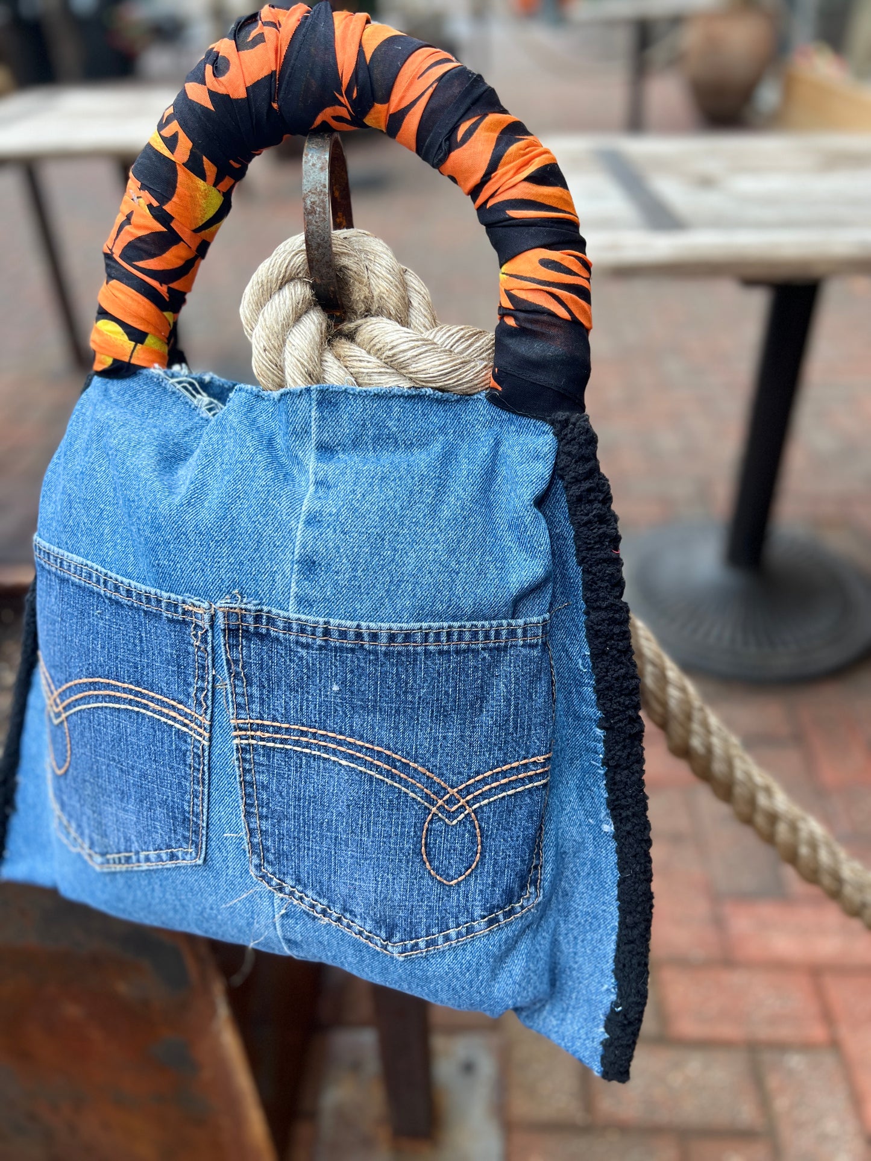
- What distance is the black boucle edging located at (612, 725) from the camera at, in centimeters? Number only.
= 58.5
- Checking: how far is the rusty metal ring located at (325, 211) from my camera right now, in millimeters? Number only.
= 563
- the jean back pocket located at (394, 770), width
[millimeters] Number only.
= 177
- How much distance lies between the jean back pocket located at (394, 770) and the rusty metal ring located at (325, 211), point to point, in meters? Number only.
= 0.262
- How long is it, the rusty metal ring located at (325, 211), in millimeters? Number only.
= 85
